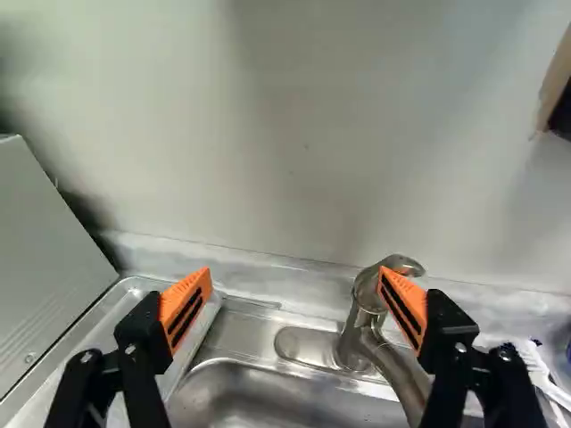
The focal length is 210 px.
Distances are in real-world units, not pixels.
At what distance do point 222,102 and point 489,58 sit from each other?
0.910 feet

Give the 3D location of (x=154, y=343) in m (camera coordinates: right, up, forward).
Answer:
(-0.073, -0.064, 0.111)

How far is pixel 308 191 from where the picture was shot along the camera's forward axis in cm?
31.0

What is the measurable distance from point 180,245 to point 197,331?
16.6 cm

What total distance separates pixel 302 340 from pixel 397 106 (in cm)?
36.6

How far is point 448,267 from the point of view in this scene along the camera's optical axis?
34.1 cm

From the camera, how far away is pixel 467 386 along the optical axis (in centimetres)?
8.7

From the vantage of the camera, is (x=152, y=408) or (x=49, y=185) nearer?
(x=152, y=408)

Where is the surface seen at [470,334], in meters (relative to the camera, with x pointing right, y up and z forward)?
(0.088, -0.056, 0.104)

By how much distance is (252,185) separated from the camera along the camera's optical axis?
1.064 feet

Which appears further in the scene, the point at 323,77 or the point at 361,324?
the point at 361,324

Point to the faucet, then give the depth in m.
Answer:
(356, 326), 0.273 m

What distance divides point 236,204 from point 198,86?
167mm

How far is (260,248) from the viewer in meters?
0.403

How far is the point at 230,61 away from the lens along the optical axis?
0.766ft

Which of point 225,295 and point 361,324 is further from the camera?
point 225,295

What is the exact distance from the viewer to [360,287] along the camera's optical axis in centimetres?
24.7

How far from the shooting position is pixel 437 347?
109 mm
